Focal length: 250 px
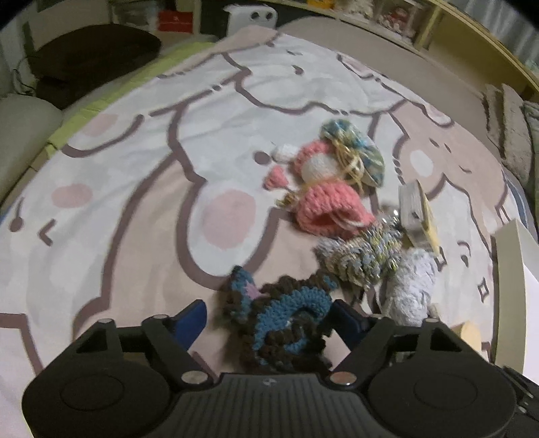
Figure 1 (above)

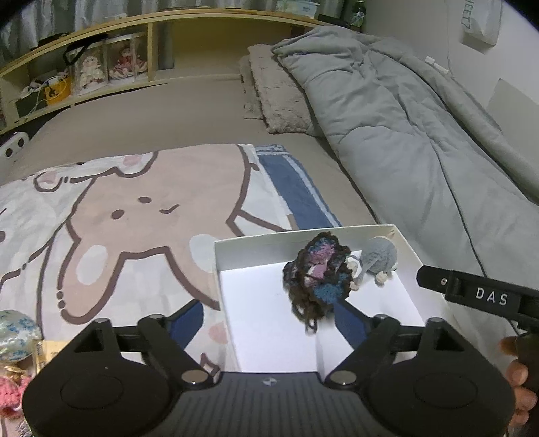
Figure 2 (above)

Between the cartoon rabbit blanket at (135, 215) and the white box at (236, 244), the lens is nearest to the white box.
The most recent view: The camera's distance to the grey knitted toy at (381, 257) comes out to 0.308 m.
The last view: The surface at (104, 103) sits 0.617 m from the camera.
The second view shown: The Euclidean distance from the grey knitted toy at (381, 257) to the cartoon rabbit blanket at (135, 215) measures 0.357 m.
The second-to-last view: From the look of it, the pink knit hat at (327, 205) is 0.189 m from the camera.
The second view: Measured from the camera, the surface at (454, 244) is 0.314 m away.
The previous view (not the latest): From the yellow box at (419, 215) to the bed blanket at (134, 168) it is 0.268 m.
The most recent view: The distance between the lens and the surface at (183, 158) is 0.428 m.
